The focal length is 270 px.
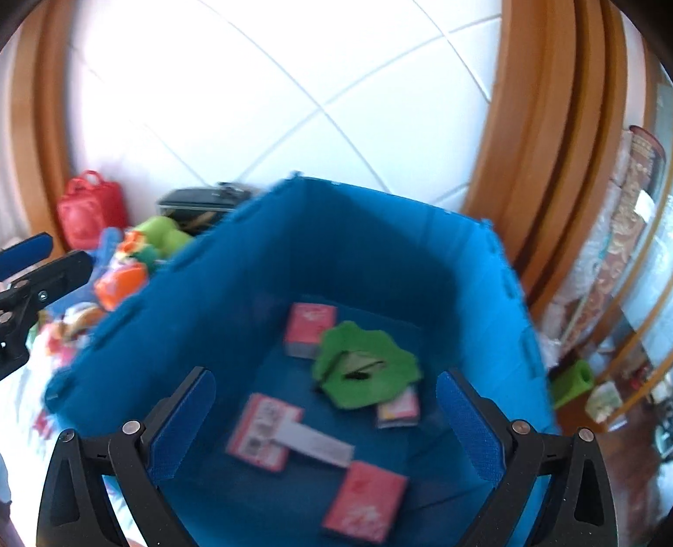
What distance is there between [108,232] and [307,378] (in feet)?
1.754

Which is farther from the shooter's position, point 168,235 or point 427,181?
point 427,181

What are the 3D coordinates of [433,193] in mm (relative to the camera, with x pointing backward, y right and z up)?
(-756, 292, 245)

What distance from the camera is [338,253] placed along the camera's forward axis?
59.8cm

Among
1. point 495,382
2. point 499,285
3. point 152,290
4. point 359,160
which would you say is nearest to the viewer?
point 152,290

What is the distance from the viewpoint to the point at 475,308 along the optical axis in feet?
1.244

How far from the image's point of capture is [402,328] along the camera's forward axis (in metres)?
0.622

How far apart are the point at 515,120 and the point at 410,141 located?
0.308 metres

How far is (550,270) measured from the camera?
2.379 feet

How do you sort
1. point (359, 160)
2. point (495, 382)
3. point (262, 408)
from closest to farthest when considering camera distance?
1. point (495, 382)
2. point (262, 408)
3. point (359, 160)

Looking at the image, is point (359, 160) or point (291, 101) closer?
point (291, 101)

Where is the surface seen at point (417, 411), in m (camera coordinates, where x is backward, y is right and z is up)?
(-0.412, 0.143, -0.237)

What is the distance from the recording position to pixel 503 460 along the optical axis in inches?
1.99

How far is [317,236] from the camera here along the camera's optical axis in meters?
0.592

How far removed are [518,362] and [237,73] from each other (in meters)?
0.860

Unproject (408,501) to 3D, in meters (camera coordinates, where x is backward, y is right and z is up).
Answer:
(-0.277, 0.110, -0.329)

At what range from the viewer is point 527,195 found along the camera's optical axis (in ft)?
1.897

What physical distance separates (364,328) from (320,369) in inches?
7.01

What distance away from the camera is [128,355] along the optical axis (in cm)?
18.8

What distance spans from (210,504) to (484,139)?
0.960 metres

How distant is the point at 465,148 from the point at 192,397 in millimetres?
833

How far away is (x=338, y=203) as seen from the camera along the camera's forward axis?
1.779ft

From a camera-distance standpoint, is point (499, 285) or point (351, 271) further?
point (351, 271)
